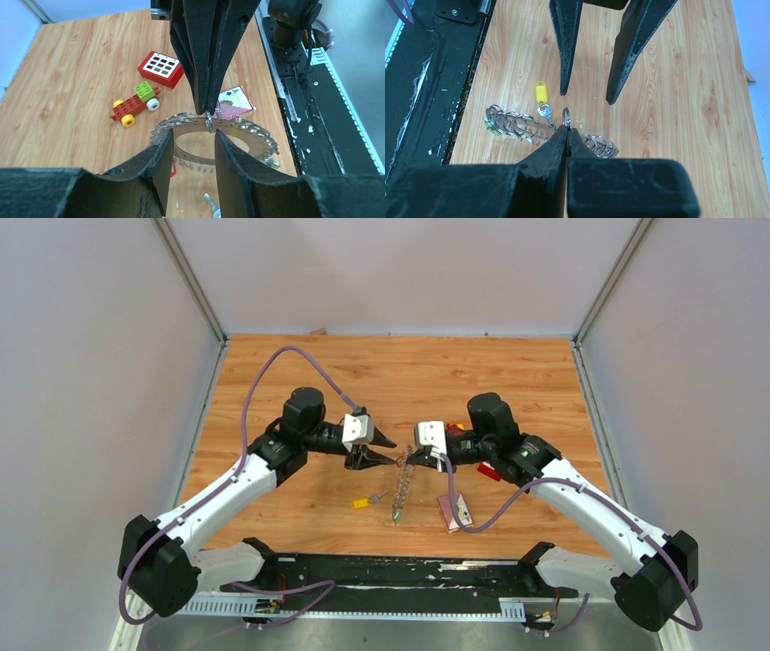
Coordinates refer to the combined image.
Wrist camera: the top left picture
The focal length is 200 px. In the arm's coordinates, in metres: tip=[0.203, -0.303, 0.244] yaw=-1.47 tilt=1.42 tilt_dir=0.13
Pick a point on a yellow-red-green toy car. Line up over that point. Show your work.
Yellow-red-green toy car: pixel (135, 103)
Going straight down, the gripper lands at: (219, 184)
Error right in the picture: about -0.170 m
Error up in the picture: about 0.163 m
Picture right, in the arm's axes = (cos(yaw), sin(yaw)) = (cos(-1.47), sin(-1.47)) = (0.101, -0.995)
Picture up, in the arm's axes = (-sin(yaw), cos(yaw)) = (0.995, 0.101)
Move = error right * picture right + error up * picture up = -0.170 * (0.101, -0.995) + 0.163 * (0.995, 0.101) = (0.145, 0.186) m
New position = tip + move = (0.203, -0.303) + (0.145, 0.186) = (0.348, -0.117) m
Distance to move = sqrt(0.145^2 + 0.186^2) = 0.236 m
Lined up before moving (within 0.02 m)? 0.236 >= 0.02, so no
